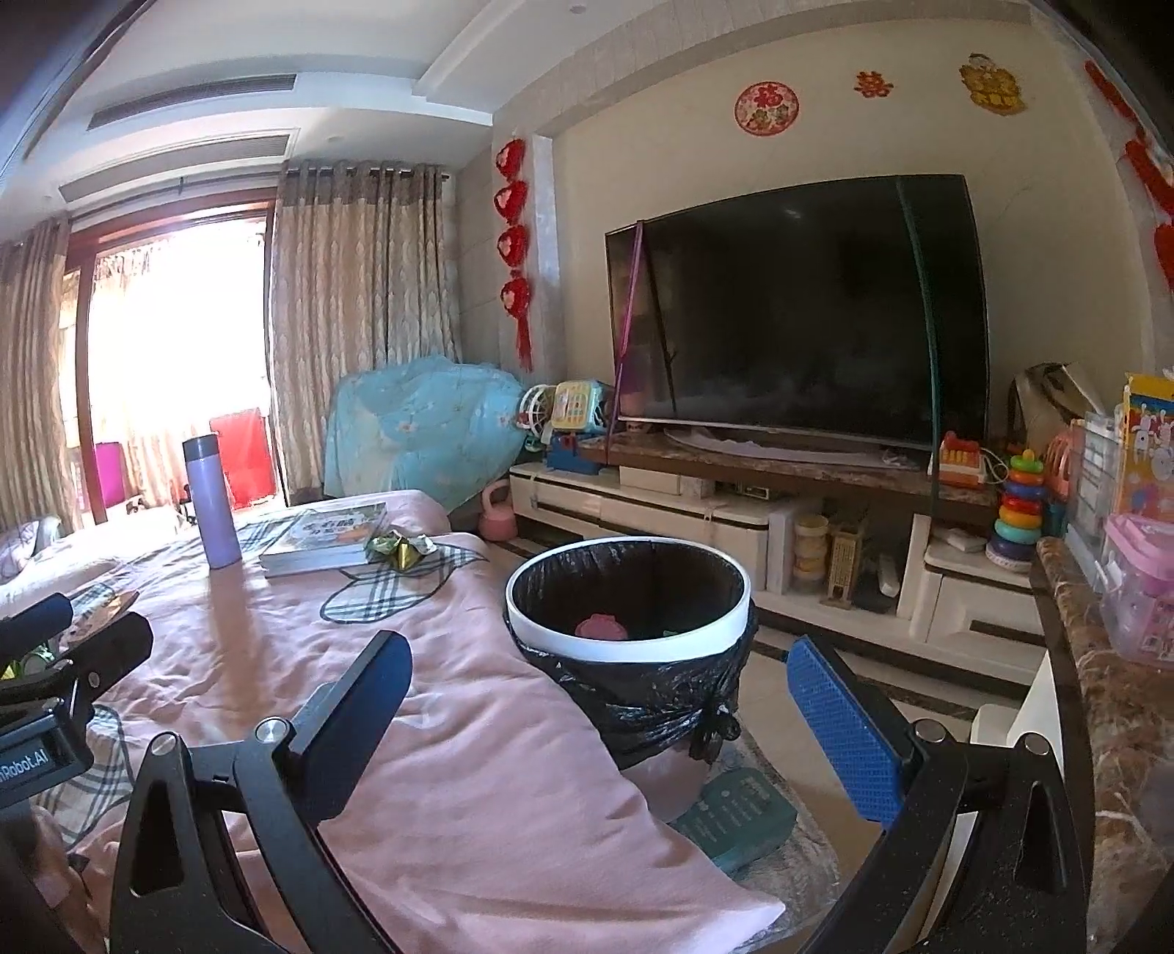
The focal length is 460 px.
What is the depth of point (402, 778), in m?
0.191
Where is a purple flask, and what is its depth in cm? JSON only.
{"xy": [211, 503], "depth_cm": 46.3}
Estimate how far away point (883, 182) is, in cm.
70.1
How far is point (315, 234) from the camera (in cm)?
172.0
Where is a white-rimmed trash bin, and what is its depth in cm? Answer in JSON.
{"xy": [630, 587], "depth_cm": 44.2}
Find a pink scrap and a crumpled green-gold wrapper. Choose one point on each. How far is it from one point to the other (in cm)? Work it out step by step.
Pink scrap: at (602, 627), depth ≈ 36.3 cm
Crumpled green-gold wrapper: at (400, 547), depth ≈ 44.0 cm
Difference in the image plane ≈ 21.6 cm
Depth difference = 44.0 - 36.3 = 7.7 cm
Straight-line distance = sqrt(difference in the image plane^2 + depth difference^2) = sqrt(21.6^2 + 7.7^2) = 22.9 cm
